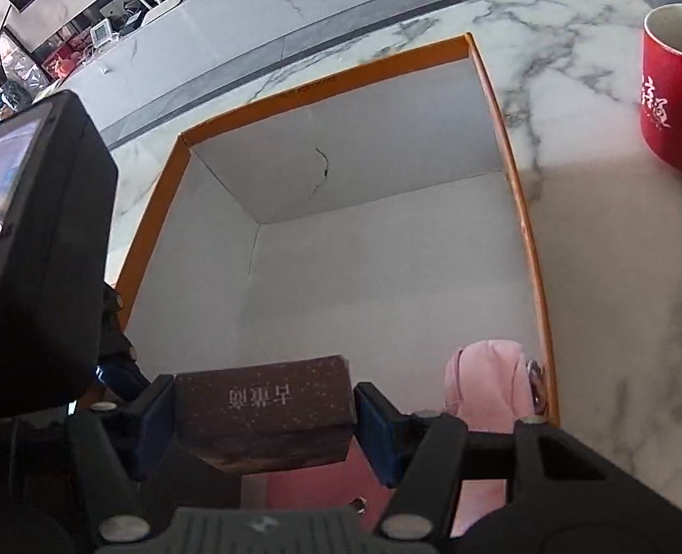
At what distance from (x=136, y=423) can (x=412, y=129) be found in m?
0.270

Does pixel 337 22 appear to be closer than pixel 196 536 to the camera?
No

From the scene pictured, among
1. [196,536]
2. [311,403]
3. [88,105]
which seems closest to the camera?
[196,536]

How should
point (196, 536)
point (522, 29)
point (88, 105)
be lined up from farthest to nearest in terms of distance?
point (88, 105) > point (522, 29) > point (196, 536)

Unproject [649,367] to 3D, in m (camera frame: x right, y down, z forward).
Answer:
(0.170, 0.048, 0.221)

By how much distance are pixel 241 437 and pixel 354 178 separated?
10.41 inches

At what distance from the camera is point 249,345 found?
0.341m

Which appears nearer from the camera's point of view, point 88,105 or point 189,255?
point 189,255

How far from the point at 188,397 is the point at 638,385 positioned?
0.226 m

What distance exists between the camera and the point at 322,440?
0.407 feet

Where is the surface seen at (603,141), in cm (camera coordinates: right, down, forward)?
(19.9, -9.8, 31.1)

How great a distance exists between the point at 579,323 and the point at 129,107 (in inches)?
81.64

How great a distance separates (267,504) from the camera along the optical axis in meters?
0.265

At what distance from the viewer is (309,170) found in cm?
34.8

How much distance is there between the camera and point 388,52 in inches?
19.57

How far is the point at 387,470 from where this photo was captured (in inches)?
3.86

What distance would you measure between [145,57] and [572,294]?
1.901m

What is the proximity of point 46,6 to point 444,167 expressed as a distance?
7.223 ft

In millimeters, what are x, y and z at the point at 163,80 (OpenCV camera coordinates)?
(-712, -819, 1774)

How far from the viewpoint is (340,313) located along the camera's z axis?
1.065 ft

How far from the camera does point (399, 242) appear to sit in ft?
1.107

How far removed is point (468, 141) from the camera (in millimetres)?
314

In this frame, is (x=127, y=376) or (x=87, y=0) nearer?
(x=127, y=376)
